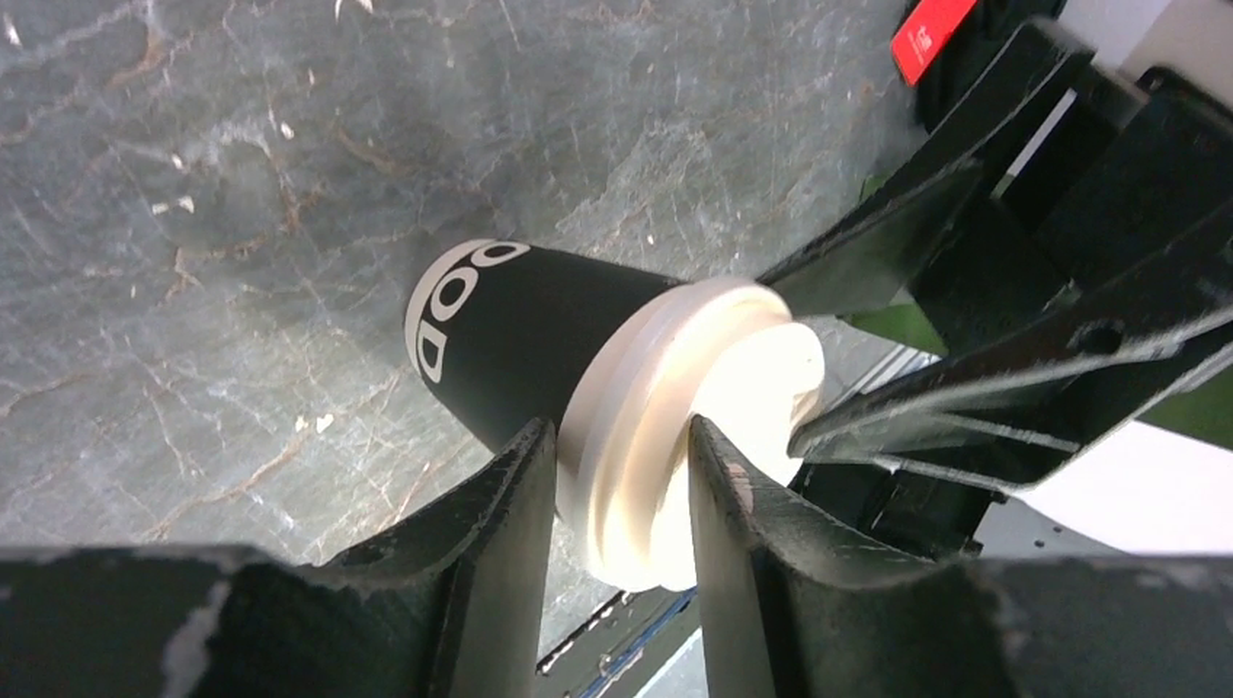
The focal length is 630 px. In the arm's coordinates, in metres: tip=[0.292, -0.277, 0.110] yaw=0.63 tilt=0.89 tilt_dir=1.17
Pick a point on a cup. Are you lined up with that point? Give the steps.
Cup: pixel (567, 338)
Spot straight below the gripper: (618, 429)
Error right in the image: about 0.003 m
Error up in the image: about 0.018 m
Image right, in the arm's axes = (cos(yaw), sin(yaw)) = (cos(0.63), sin(0.63)) = (0.808, 0.589)
Image up, in the arm's axes = (-sin(yaw), cos(yaw)) = (-0.589, 0.808)
Move = error right * image right + error up * image up = 0.003 * (0.808, 0.589) + 0.018 * (-0.589, 0.808) = (-0.008, 0.016) m
Target = tip + move = (0.292, -0.277) + (-0.008, 0.016) = (0.284, -0.261) m
Length of the move = sqrt((-0.008)^2 + 0.016^2) = 0.018 m
Lined up (within 0.02 m)? 0.018 < 0.02, so yes
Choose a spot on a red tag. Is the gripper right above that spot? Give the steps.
Red tag: pixel (918, 42)
Spot straight below the gripper: (618, 429)
Error right in the image: about 0.386 m
Error up in the image: about 0.078 m
Image right, in the arm's axes = (cos(yaw), sin(yaw)) = (cos(0.63), sin(0.63)) = (0.808, 0.589)
Image up, in the arm's axes = (-sin(yaw), cos(yaw)) = (-0.589, 0.808)
Move = error right * image right + error up * image up = 0.386 * (0.808, 0.589) + 0.078 * (-0.589, 0.808) = (0.266, 0.290) m
Target = tip + move = (0.292, -0.277) + (0.266, 0.290) = (0.558, 0.013) m
Length of the move = sqrt(0.266^2 + 0.290^2) = 0.394 m
Lined up (within 0.02 m)? 0.394 >= 0.02, so no
